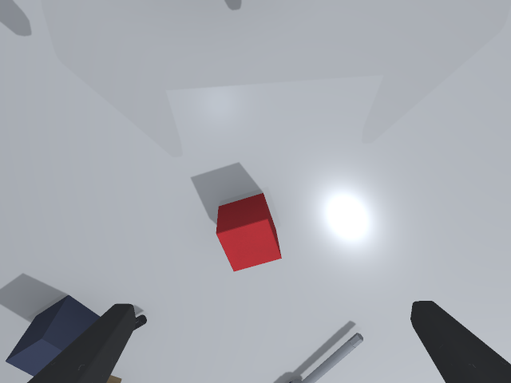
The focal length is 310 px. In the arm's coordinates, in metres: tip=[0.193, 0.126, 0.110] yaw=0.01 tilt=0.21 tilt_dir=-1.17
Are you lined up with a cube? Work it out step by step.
Cube: pixel (247, 232)
Going straight down, the gripper lands at: (253, 172)
Offset right in the picture ≈ -0.006 m
Offset up in the picture ≈ -0.024 m
Picture right, in the arm's axes = (cos(yaw), sin(yaw)) = (cos(0.01), sin(0.01)) = (1.000, 0.010)
Picture up, in the arm's axes = (-sin(yaw), cos(yaw)) = (-0.010, 1.000)
Move = offset right · picture right + offset up · picture up = -0.006 · (1.000, 0.010) + (-0.024) · (-0.010, 1.000) = (-0.006, -0.024) m
Target = tip + move = (0.193, 0.126) + (-0.006, -0.024) = (0.187, 0.102) m
Distance to move = √((-0.006)² + (-0.024)²) = 0.025 m
Lined up (within 0.02 m)? 0.025 ≥ 0.02, so no
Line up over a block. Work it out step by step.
Block: pixel (50, 334)
Going straight down, the gripper lands at: (253, 172)
Offset right in the picture ≈ -0.145 m
Offset up in the picture ≈ -0.097 m
Picture right, in the arm's axes = (cos(yaw), sin(yaw)) = (cos(0.01), sin(0.01)) = (1.000, 0.010)
Picture up, in the arm's axes = (-sin(yaw), cos(yaw)) = (-0.010, 1.000)
Move = offset right · picture right + offset up · picture up = -0.145 · (1.000, 0.010) + (-0.097) · (-0.010, 1.000) = (-0.144, -0.098) m
Target = tip + move = (0.193, 0.126) + (-0.144, -0.098) = (0.049, 0.028) m
Distance to move = √((-0.144)² + (-0.098)²) = 0.174 m
Lined up already (within 0.02 m)? 0.174 ≥ 0.02, so no
